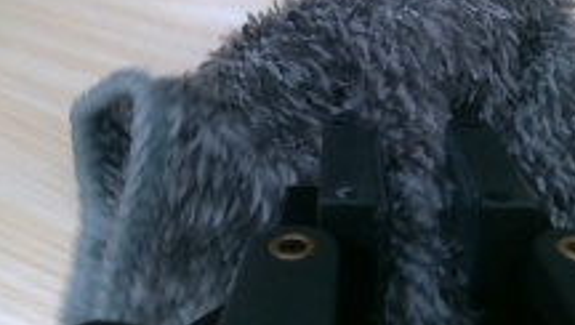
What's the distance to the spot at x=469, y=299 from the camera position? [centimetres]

7.6

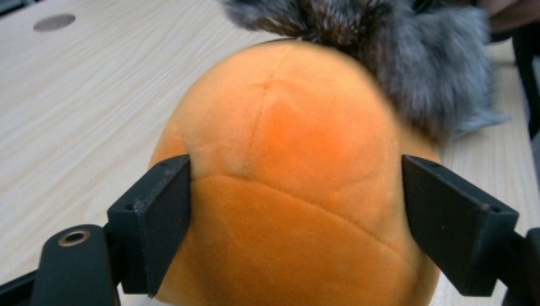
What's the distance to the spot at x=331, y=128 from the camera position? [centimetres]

8.1

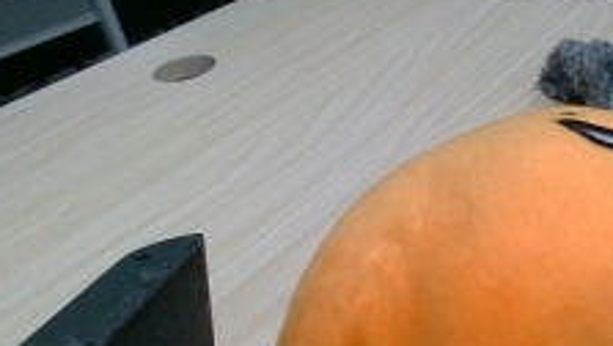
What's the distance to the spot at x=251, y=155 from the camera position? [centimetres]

36.8

